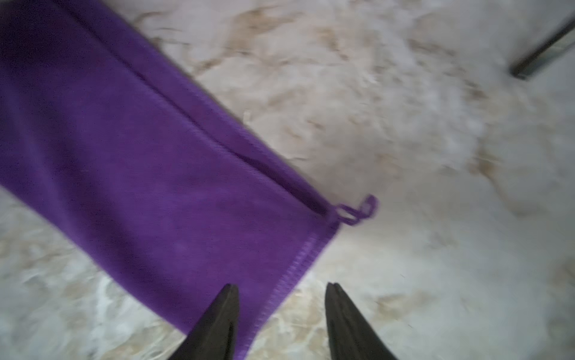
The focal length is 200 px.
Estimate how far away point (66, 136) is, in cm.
16.0
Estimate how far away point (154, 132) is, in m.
0.163
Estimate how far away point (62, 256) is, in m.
0.164
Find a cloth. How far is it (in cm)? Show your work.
Position in the image: (125, 149)
Opposite edges: (84, 251), (201, 88)
Span in the image = sqrt((201 - 84)^2 + (251 - 88)^2) = 201 px
Real span ≈ 15.7 cm
Depth = focal length * real span / span in the image = 200 * 15.7 / 201 = 15.6 cm
